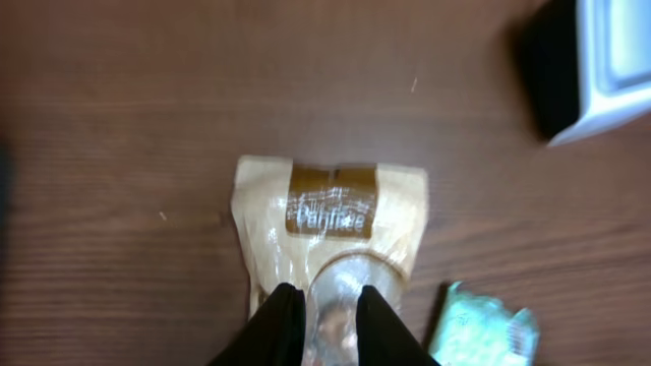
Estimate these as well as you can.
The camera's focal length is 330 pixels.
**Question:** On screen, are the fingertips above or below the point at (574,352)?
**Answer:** Above.

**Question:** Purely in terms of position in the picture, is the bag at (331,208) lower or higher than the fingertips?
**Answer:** Higher.

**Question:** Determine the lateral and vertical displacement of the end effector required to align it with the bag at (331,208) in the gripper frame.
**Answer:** Right by 0.4 cm; down by 5.6 cm.

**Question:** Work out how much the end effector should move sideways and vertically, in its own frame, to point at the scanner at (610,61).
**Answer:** Right by 20.7 cm; up by 4.7 cm.

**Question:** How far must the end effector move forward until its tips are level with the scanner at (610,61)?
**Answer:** 18.2 cm.

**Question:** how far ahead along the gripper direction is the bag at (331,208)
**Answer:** 14.8 cm.

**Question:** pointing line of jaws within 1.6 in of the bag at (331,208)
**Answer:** No.

